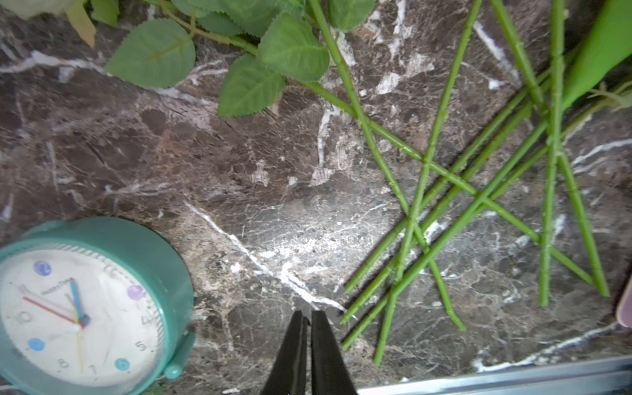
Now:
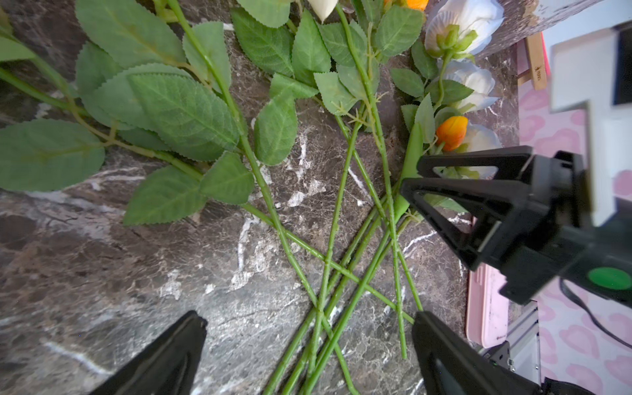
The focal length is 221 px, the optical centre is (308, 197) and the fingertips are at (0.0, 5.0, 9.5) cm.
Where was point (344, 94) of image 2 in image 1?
out of view
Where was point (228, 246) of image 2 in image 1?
[307, 140]
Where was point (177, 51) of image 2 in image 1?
out of view
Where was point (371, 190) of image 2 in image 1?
[520, 60]
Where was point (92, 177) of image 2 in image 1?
[191, 73]
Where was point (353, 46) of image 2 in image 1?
out of view
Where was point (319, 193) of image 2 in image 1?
[423, 74]
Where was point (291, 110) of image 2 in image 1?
out of view
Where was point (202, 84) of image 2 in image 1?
out of view
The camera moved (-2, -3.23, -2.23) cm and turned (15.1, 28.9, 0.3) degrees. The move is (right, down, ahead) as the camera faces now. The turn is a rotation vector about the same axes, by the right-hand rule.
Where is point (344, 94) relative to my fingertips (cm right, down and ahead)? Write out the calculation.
In image 1: out of view, so can't triangulate
Depth by eye: about 20.4 cm
Right of the camera: about 3.3 cm
Down from the camera: about -8.9 cm
From the fingertips = (right, down, depth) - fingertips = (3.3, -8.9, 20.4) - (0.0, 5.0, 9.5) = (3.3, -13.9, 10.9) cm
Would closing now pinch that exact spot? no
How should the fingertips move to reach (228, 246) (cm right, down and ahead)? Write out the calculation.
In image 1: (307, 140)
Lens distortion: small, but non-square pixels can throw off triangulation
Depth by eye: about 17.0 cm
Right of the camera: about -6.1 cm
Down from the camera: about 3.6 cm
From the fingertips = (right, down, depth) - fingertips = (-6.1, 3.6, 17.0) - (0.0, 5.0, 9.5) = (-6.1, -1.4, 7.5) cm
Would closing now pinch that exact spot? no
